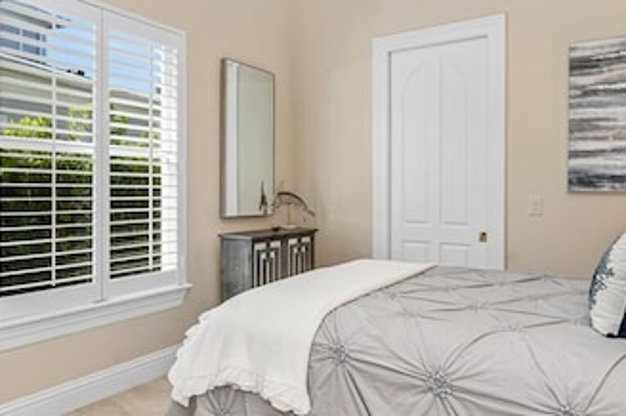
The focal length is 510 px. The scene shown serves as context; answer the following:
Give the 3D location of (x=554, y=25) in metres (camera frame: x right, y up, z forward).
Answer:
(1.55, 1.18, 3.33)

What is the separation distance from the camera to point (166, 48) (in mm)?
3288

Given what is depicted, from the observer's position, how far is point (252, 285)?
3.64 meters

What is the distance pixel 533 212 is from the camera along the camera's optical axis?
11.2 feet

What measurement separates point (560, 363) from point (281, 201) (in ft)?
10.0

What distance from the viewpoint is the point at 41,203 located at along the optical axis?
2.57 m

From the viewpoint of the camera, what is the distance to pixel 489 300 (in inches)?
80.7

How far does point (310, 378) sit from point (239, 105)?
8.40 feet

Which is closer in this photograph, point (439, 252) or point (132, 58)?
point (132, 58)

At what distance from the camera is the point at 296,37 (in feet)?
14.6

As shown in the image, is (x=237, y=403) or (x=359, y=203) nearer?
(x=237, y=403)

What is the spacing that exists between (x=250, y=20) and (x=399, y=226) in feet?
6.52

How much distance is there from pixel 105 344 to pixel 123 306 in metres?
0.23

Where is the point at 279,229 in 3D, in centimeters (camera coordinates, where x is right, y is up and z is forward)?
(-27, -17, 408)

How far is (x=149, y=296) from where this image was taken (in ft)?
10.5

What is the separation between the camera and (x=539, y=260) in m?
3.41

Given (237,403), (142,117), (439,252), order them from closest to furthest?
1. (237,403)
2. (142,117)
3. (439,252)

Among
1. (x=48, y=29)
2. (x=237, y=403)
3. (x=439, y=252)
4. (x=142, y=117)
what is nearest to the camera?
(x=237, y=403)

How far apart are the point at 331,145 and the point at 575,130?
1810 millimetres

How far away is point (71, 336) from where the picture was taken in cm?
277

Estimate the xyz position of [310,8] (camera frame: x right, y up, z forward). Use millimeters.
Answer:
(-29, 1706, 4354)

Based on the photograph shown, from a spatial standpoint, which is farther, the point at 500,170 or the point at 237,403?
the point at 500,170

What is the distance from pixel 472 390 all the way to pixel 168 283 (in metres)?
2.36
